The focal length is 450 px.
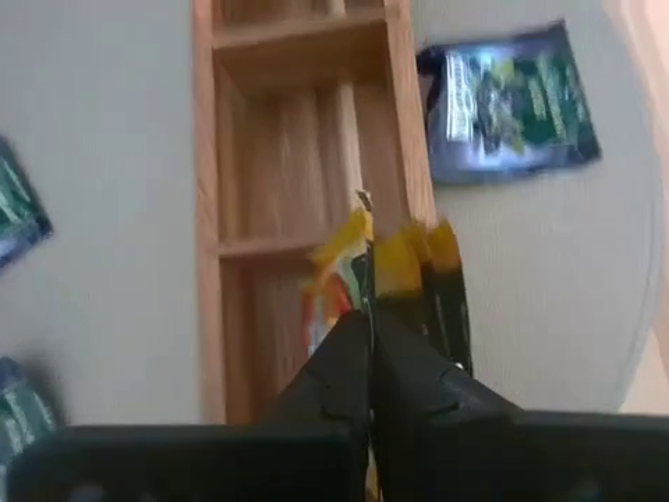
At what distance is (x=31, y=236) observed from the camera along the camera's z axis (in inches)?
8.20

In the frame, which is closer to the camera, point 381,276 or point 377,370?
point 377,370

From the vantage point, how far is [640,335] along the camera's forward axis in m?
0.17

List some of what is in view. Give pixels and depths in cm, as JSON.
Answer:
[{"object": "tray", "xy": [296, 154], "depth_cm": 19.4}, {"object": "orange tea packet", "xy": [358, 258], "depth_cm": 11.9}]

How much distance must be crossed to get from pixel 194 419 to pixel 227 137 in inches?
4.55

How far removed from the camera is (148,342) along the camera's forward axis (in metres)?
0.20

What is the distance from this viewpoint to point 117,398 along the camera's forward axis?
191mm

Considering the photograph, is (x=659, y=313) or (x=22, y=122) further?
(x=22, y=122)

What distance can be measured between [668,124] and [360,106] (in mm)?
126

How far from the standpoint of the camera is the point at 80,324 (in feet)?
0.66

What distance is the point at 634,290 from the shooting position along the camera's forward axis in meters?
0.18

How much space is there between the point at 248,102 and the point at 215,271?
3.38 inches

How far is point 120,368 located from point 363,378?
16.0cm

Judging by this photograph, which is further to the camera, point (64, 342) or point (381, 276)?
point (64, 342)

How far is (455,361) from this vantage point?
0.11 metres

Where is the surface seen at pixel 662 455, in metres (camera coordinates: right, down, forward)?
(0.026, 0.016, 0.036)

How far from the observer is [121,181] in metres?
0.21

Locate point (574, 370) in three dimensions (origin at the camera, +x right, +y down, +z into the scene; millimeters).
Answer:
(92, 46, 174)
